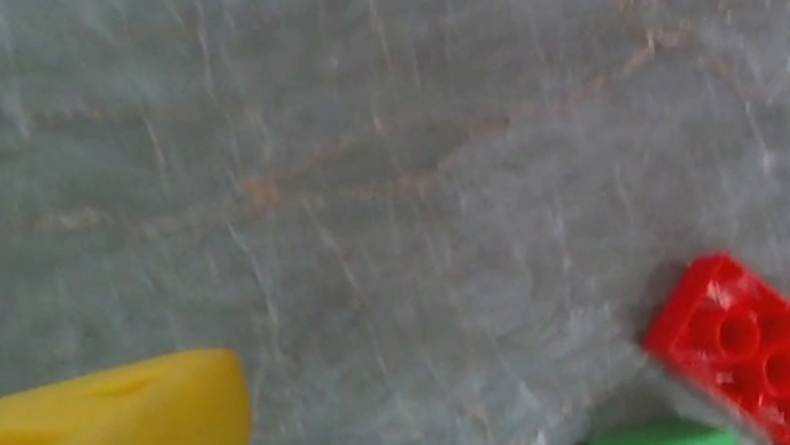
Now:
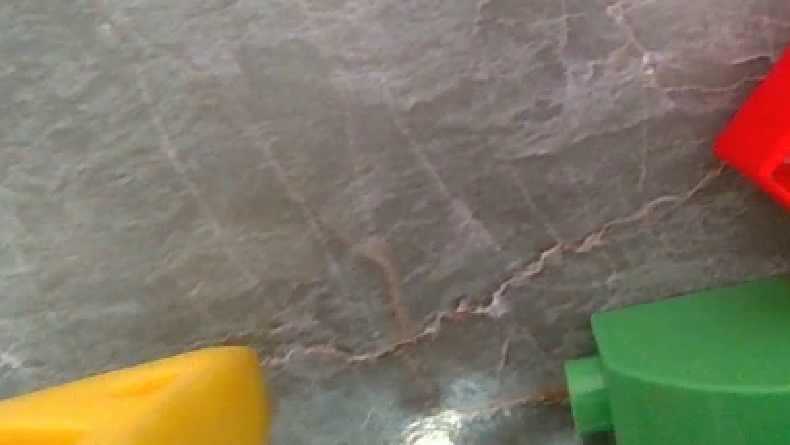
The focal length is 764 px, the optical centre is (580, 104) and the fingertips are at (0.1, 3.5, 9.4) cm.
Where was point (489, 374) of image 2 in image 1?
out of view
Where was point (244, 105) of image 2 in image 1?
[419, 337]
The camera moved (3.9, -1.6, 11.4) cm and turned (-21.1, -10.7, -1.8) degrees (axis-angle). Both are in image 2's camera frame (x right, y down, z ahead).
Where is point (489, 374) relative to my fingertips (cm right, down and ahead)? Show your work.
Same point in image 1: out of view, so can't triangulate
Estimated depth ≈ 10.5 cm
Right of the camera = (x − centre x) × depth / focal length = (489 − 580) × 10.5 / 764 = -1.3 cm
Down from the camera = (y − centre y) × depth / focal length = (374 − 104) × 10.5 / 764 = 3.7 cm
Offset = (right, down, depth) − fingertips = (-1.3, 3.7, 10.5) − (0.1, 3.5, 9.4) = (-1.4, 0.2, 1.1) cm
Would the fingertips close on that exact spot? maybe
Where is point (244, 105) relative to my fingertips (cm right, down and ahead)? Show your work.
Same point in image 1: (419, 337)
Lens distortion: small
Without the rotation = (419, 337) rotated by (21.1, 10.7, 1.8) degrees = (566, 44)
Parallax in x = 566 − 244 = 322 px
Pixels from centre = 566 − 580 = -14 px
Depth = (focal length × move right − pixels from centre × move ahead) / parallax = (764 × 3.9 − (-14) × 11.4) / 322 = (2979.6 − (-159.6)) / 322 = 3139.2 / 322 = 9.7 cm
Right of the camera = (x − centre x) × depth / focal length = (244 − 580) × 9.7 / 764 = -4.3 cm
Down from the camera = (y − centre y) × depth / focal length = (105 − 104) × 9.7 / 764 = 0.0 cm
Offset = (right, down, depth) − fingertips = (-4.3, 0.0, 9.7) − (0.1, 3.5, 9.4) = (-4.4, -3.5, 0.3) cm
Would the fingertips close on that exact spot? no
